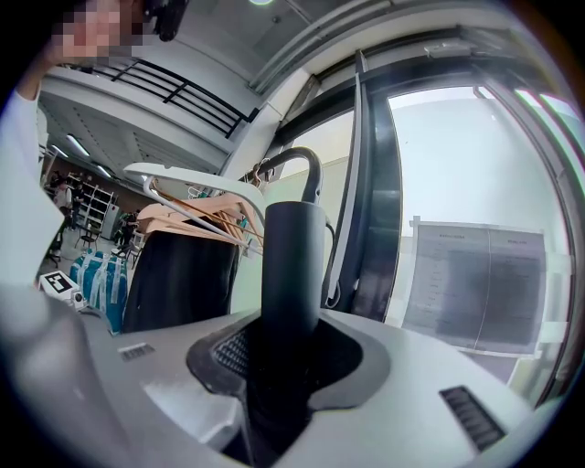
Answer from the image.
Q: From the camera, how far is the spot at (x=183, y=231) in centimetres? Answer in a sentence.
A: It's 24.8 cm away.
Q: The spot at (x=181, y=291) is further than the spot at (x=356, y=124) by how much in centimetres? Answer in a sentence.
A: The spot at (x=181, y=291) is 8.3 cm farther back.
Q: From where this photo was taken, how far away is the spot at (x=237, y=186) in centimetres? Tell me briefly.
A: Around 25.7 cm.
Q: Which is farther from the spot the photo was taken from, the spot at (x=335, y=210) or the spot at (x=356, y=246)? Answer in a sentence.
A: The spot at (x=335, y=210) is more distant.
Q: What's the depth of the spot at (x=295, y=130) in this frame in centimetres? Tell me briefly.
A: Looks like 113.7 cm.
Q: Estimate, in the real 3D scene, the distance from the spot at (x=335, y=210) to the spot at (x=356, y=246). Report lengths in centimetres. Tell me briefly.
A: Close to 23.3 cm.
